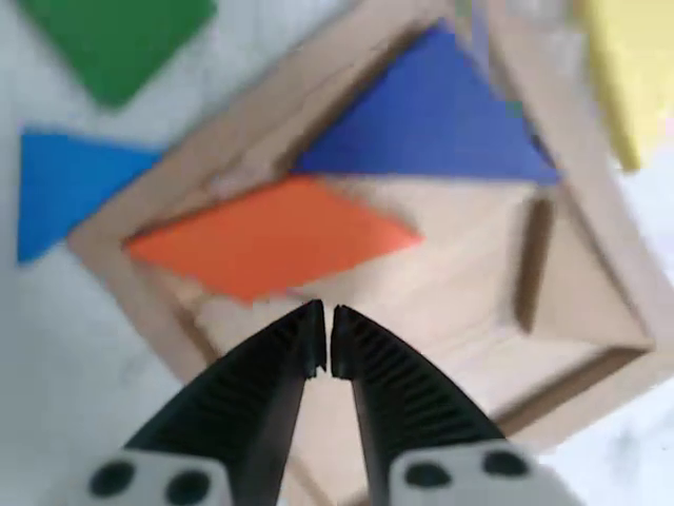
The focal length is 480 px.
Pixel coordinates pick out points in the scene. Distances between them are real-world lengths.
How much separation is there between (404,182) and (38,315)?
111 millimetres

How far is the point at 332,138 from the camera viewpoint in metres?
0.116

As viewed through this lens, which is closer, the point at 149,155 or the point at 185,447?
the point at 185,447

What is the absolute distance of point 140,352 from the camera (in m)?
0.140

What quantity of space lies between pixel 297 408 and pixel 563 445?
0.285ft

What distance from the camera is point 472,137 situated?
116 millimetres

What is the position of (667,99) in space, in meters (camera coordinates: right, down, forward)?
(0.082, -0.036, 0.117)

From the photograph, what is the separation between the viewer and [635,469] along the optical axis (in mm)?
146

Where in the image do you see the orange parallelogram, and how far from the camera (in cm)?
(270, 238), 12.5 cm

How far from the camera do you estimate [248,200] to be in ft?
0.398

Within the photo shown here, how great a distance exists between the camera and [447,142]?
0.116 metres

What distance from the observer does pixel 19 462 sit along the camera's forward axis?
0.149 meters

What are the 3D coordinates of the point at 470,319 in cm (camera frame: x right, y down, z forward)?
(3.9, 2.0, 13.3)

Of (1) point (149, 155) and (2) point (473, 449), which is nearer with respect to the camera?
(2) point (473, 449)

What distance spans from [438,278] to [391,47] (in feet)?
0.201

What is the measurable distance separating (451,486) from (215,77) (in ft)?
0.349

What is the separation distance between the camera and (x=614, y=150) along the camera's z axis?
12.2 centimetres

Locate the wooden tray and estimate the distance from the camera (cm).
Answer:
(242,127), 11.7 cm
